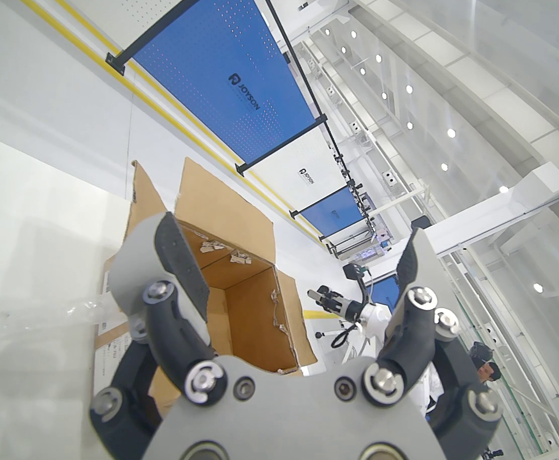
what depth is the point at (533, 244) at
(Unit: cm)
Roughly 625.0 cm.
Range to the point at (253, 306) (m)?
Roughly 0.579 m.
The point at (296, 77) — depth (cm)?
Roughly 426.2 cm.
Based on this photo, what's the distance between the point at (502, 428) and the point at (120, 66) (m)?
Roughly 12.432 m.
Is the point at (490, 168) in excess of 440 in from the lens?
No.
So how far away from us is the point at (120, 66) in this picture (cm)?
Roughly 168.0 cm.
